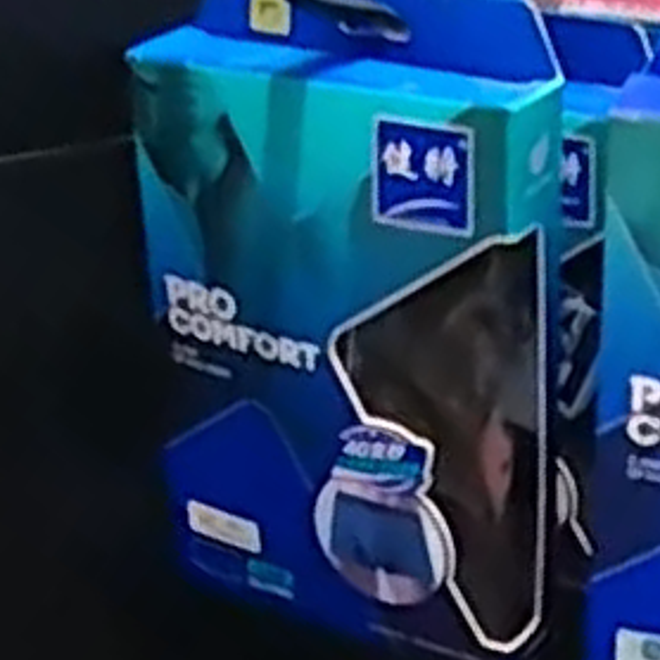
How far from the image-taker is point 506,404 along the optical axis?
1.468 feet

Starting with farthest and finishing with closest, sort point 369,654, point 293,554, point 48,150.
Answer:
point 369,654 > point 293,554 > point 48,150

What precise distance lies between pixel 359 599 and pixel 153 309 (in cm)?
11.5

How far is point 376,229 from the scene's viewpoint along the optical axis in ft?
1.417

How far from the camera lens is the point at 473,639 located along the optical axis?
0.474m

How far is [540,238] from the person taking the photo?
0.423 metres

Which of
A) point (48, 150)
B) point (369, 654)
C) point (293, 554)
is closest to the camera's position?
point (48, 150)

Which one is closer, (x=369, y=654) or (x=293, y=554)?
(x=293, y=554)

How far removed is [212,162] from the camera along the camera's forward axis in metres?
0.455

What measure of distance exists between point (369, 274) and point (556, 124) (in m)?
0.069

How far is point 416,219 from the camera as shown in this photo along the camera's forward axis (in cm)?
42.3

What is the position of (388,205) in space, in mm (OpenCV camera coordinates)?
(16, -35, 426)

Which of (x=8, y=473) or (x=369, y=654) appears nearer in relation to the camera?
(x=8, y=473)

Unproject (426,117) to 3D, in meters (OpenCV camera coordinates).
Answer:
(0.026, -0.058, 0.411)

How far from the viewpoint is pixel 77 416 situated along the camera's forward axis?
0.486 metres

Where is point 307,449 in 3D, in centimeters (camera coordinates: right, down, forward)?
(-0.7, 3.8, 47.9)

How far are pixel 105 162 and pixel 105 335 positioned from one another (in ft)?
0.185

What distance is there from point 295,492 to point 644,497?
0.401 feet

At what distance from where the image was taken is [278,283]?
46.2 cm

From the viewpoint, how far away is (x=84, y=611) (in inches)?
21.32

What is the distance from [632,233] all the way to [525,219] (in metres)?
0.038

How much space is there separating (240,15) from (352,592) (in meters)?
0.188
